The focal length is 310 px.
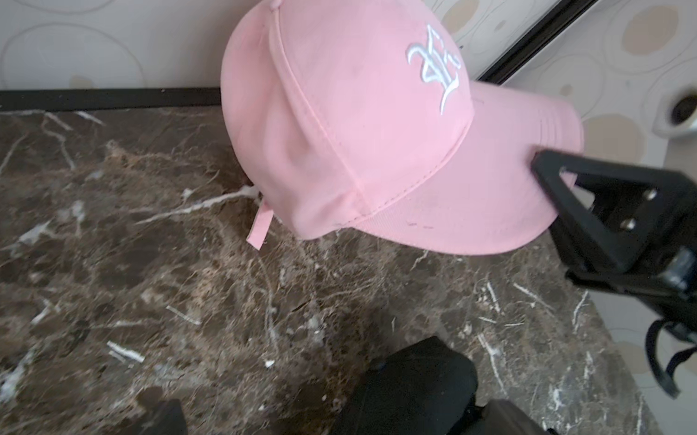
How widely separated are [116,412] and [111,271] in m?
0.09

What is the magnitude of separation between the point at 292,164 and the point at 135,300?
6.14 inches

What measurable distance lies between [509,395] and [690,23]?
1.737 ft

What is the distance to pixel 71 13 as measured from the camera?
0.24 meters

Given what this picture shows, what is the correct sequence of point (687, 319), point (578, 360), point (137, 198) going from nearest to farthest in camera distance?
point (687, 319) → point (137, 198) → point (578, 360)

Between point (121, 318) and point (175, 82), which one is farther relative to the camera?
point (175, 82)

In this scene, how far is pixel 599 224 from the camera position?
20.1 cm

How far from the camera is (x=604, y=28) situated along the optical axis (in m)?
0.53

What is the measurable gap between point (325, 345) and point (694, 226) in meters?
0.26

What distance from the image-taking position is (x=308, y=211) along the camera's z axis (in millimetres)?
201

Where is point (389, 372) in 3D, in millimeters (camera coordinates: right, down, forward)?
(32, 116, 244)

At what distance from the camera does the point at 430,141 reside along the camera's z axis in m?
0.19

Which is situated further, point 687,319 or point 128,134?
point 128,134

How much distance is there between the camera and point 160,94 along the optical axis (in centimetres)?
31.1

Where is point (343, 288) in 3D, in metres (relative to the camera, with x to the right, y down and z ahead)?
(-0.006, 0.068, 0.314)

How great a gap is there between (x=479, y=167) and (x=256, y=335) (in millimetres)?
210

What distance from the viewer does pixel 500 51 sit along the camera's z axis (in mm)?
601

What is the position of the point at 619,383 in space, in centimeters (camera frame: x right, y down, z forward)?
(41.8, 24.2, 49.0)

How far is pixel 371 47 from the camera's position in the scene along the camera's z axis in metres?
0.18

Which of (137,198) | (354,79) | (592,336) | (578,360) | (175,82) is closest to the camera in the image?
(354,79)

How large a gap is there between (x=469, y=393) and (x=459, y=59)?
235 millimetres

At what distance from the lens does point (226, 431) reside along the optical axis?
0.22 metres

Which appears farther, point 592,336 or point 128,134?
point 592,336
